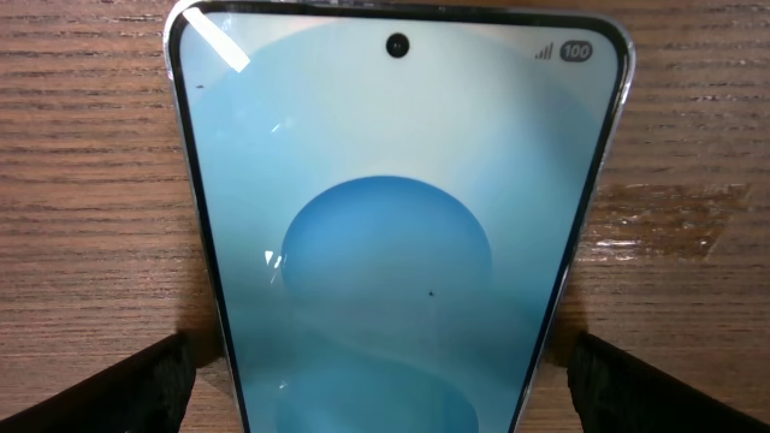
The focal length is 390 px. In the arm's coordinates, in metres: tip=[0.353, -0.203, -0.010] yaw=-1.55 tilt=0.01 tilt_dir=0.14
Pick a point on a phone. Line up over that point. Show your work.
Phone: pixel (397, 241)
Spot straight below the gripper: (381, 355)
Offset right in the image ≈ 0.003 m
Offset up in the image ≈ 0.035 m
Image right, in the arm's axes = (cos(yaw), sin(yaw)) = (cos(-1.55), sin(-1.55)) = (0.021, -1.000)
Image up, in the arm's axes = (-sin(yaw), cos(yaw)) = (1.000, 0.021)
Move = offset right * image right + offset up * image up = 0.003 * (0.021, -1.000) + 0.035 * (1.000, 0.021) = (0.035, -0.002) m
Target = tip + move = (0.353, -0.203) + (0.035, -0.002) = (0.388, -0.205) m
Length of the move = sqrt(0.035^2 + (-0.002)^2) = 0.035 m
Lined up before the move (within 0.02 m)? 0.035 >= 0.02, so no
